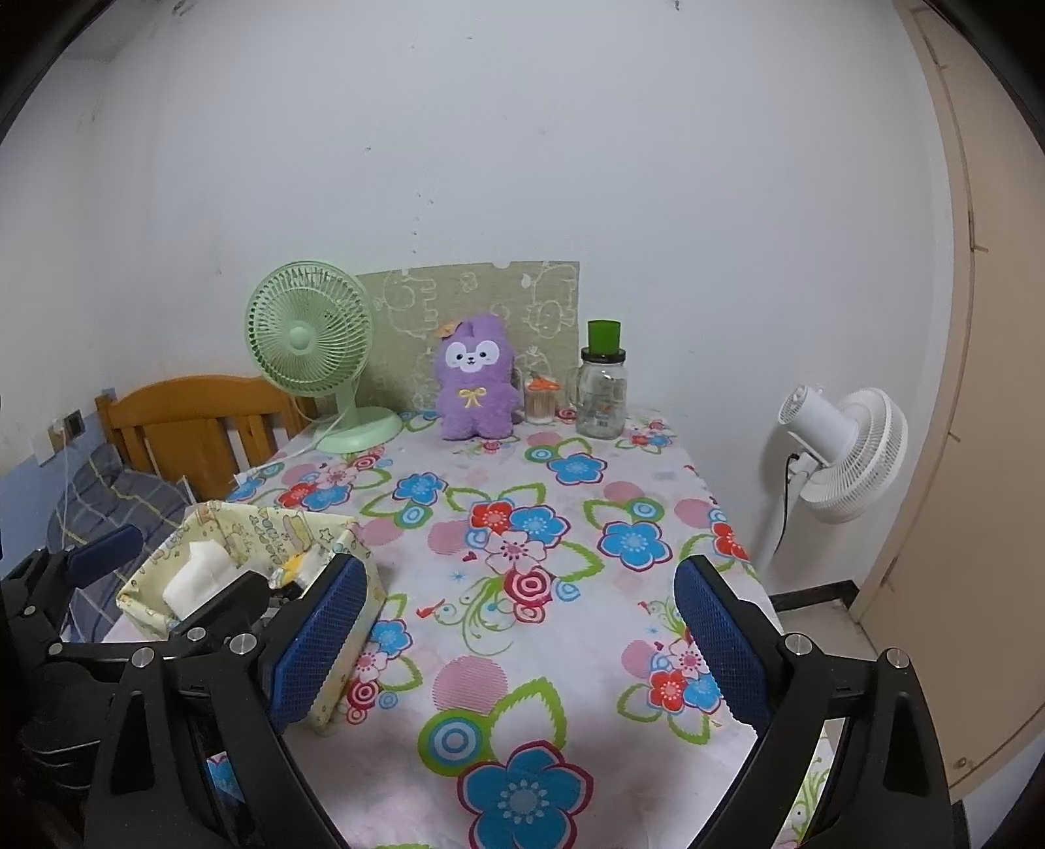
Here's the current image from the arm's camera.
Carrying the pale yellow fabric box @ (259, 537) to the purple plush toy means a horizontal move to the right in the frame.
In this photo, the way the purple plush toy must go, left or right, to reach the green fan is left.
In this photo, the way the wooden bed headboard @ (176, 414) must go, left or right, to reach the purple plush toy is right.
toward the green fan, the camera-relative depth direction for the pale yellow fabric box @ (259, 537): farther
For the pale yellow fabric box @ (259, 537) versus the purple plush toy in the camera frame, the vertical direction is down.
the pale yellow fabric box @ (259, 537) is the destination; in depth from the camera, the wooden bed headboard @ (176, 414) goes closer
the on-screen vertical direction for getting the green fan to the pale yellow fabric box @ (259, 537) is down
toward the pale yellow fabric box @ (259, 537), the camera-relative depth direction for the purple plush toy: closer
